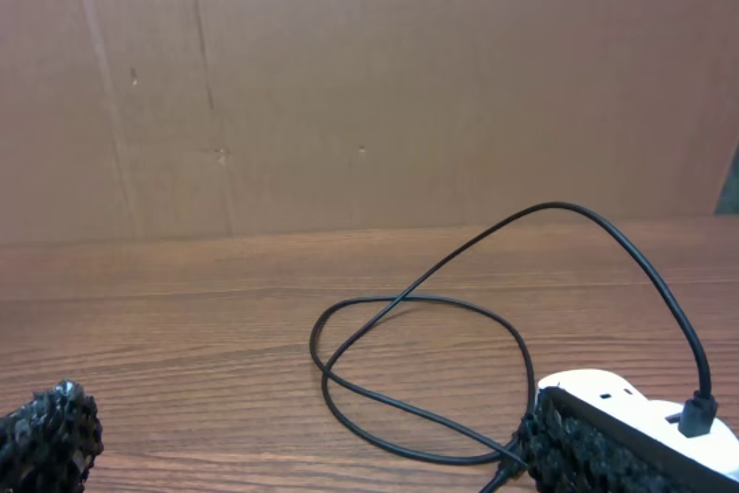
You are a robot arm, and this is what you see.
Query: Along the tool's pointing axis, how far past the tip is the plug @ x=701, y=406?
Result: 3.7 inches
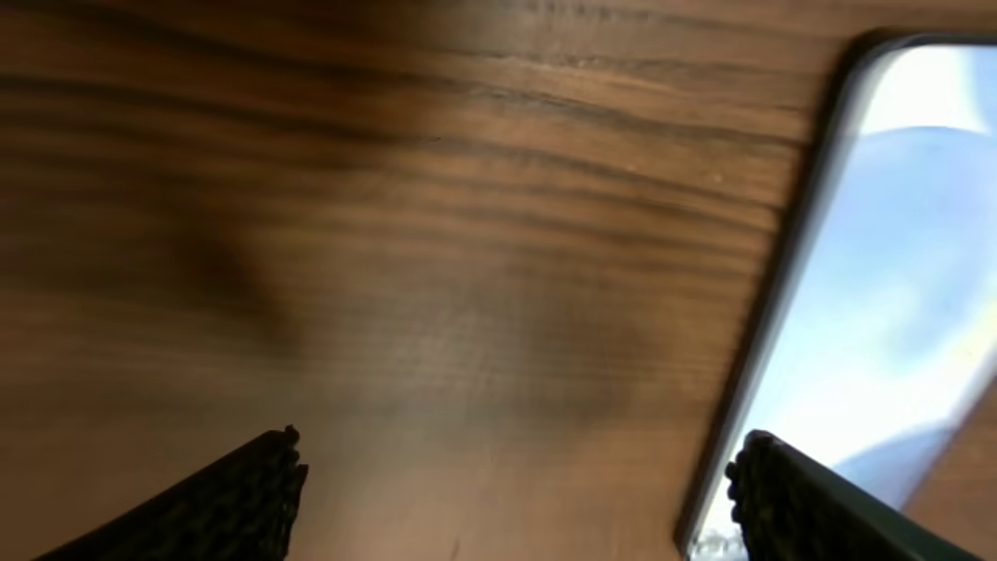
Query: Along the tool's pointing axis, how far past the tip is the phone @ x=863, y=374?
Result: 1.8 inches
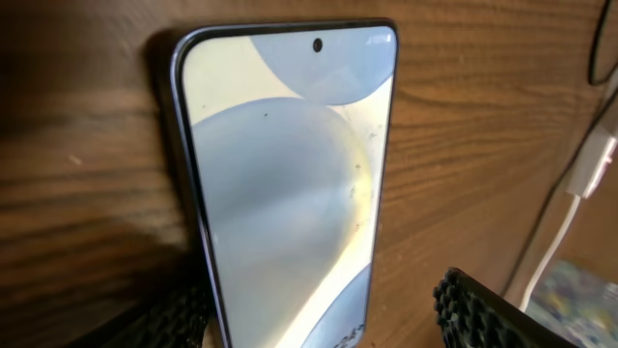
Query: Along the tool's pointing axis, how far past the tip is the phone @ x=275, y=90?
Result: 0.4 inches
